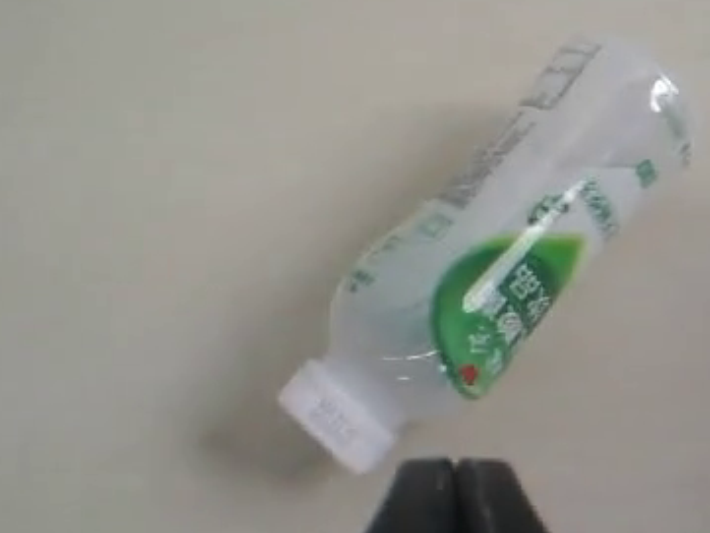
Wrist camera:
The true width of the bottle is 0.055 m.
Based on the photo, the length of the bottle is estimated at 0.171 m.
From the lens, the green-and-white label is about 0.318 m away.
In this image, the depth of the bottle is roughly 0.330 m.
